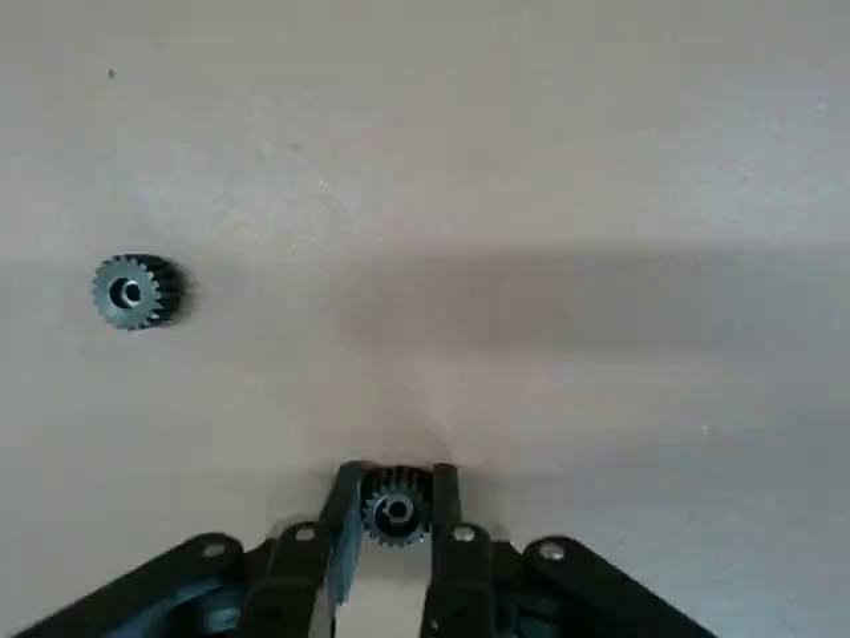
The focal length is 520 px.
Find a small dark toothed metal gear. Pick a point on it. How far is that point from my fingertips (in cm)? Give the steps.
Where the fingertips would meet: pixel (400, 493), depth ≈ 15.6 cm
Small dark toothed metal gear: pixel (137, 286), depth ≈ 14.7 cm
Ahead = object depth - fingertip depth = 14.7 - 15.6 = -0.9 cm
Right of the fingertips ≈ -7.5 cm
Down from the fingertips ≈ -6.2 cm
Distance = sqrt(ahead^2 + right^2 + down^2) = sqrt((-0.9)^2 + (-7.5)^2 + (-6.2)^2) = 9.8 cm
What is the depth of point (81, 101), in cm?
14.7
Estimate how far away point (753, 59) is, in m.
0.14
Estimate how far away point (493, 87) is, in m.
0.14
